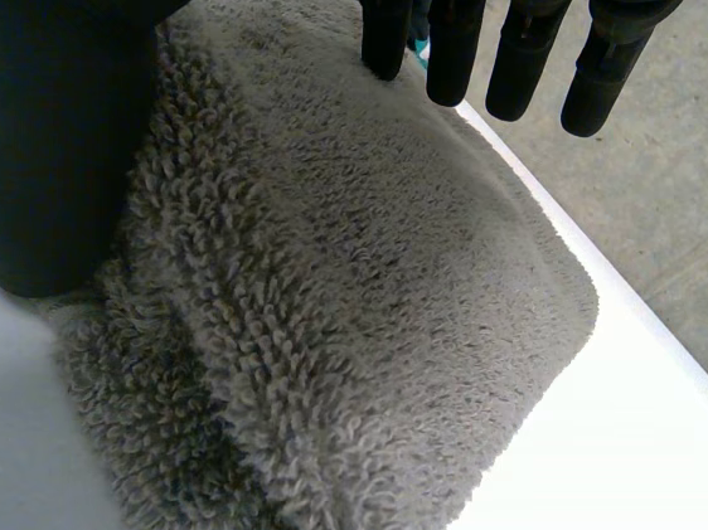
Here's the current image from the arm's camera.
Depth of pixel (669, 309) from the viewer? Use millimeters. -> I'd say 599 mm.
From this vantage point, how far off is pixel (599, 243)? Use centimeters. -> Its depth is about 66.7 cm.
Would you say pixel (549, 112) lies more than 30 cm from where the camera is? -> yep
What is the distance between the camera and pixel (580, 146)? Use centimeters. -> Close to 70.4 cm.
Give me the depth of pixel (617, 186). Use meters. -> Roughly 0.661 m.
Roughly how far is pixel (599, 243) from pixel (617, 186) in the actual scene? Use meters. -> I get 0.081 m.
